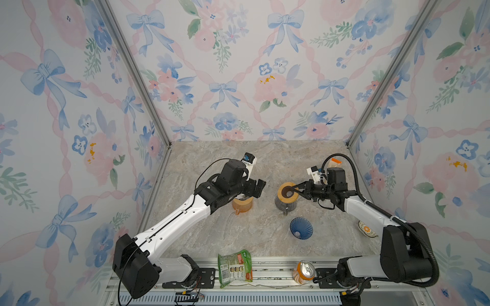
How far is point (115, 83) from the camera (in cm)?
78.5
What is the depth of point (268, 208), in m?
0.948
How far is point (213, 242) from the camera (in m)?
0.843
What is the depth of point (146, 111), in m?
1.028
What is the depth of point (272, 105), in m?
1.060
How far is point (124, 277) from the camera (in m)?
0.420
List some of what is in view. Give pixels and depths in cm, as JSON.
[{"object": "blue glass dripper cone", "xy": [301, 229], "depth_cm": 84.7}, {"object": "green snack bag", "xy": [236, 266], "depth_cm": 75.1}, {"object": "orange soda can", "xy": [303, 268], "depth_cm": 68.6}]
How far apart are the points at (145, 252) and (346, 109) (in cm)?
113.8
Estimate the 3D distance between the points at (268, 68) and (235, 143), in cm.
49.0
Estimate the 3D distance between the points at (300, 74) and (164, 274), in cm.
97.4
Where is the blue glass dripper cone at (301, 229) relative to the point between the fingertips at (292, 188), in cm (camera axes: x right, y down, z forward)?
3.6, 17.8, -1.6
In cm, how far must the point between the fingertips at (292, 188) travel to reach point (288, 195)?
3.9
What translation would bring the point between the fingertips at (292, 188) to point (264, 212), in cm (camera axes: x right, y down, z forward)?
-12.3, 12.8, 7.1
